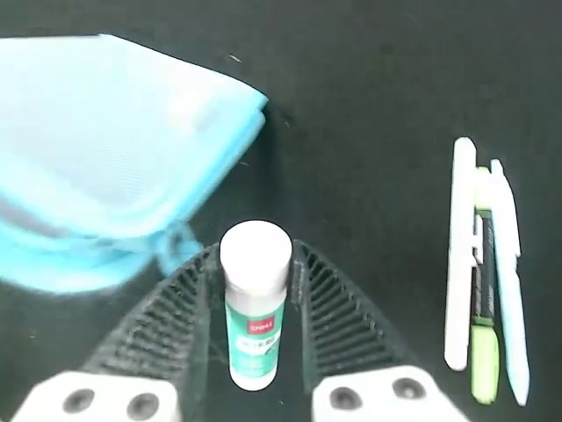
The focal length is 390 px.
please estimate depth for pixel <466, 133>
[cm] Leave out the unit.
27.3
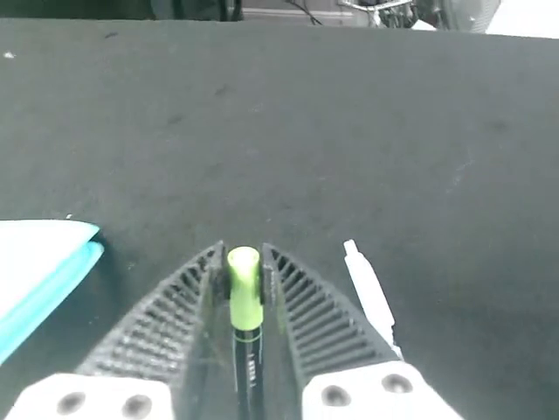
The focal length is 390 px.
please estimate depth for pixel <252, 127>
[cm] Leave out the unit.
32.9
